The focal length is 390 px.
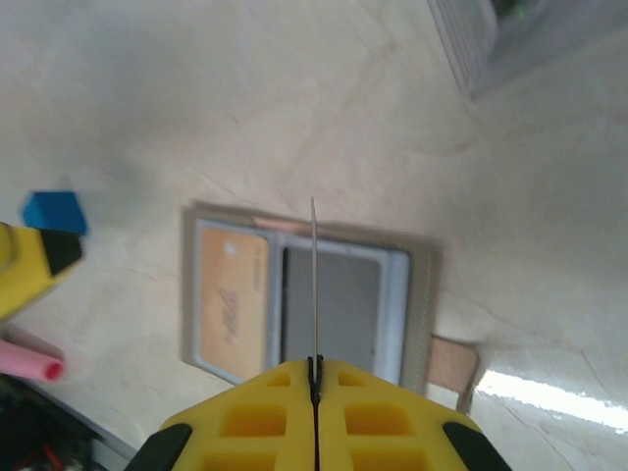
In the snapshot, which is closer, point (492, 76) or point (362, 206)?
point (492, 76)

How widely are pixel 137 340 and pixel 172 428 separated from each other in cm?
26.6

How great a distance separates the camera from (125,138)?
0.920 feet

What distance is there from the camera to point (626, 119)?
0.13 metres

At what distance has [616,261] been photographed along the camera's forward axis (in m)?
0.13

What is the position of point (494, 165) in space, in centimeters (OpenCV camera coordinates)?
(7.3, -2.8, 15.1)

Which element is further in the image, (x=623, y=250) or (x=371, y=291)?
(x=371, y=291)

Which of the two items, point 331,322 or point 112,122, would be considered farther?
point 112,122

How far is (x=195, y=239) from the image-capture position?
0.25 meters

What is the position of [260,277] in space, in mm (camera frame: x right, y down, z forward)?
(-26, 22, 209)

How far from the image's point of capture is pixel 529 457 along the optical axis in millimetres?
154

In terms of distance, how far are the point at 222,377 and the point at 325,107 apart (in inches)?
6.67

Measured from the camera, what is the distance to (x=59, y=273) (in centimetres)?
20.7

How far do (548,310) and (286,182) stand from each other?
13.3 centimetres

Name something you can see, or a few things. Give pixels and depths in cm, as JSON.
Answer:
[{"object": "tan card", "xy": [232, 304], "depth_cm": 22.4}, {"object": "table", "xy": [196, 98], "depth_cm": 23.6}, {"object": "card holder", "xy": [420, 304], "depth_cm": 17.3}]

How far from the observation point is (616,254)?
133 millimetres

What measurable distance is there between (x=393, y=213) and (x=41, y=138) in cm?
34.3

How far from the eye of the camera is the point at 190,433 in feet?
0.20
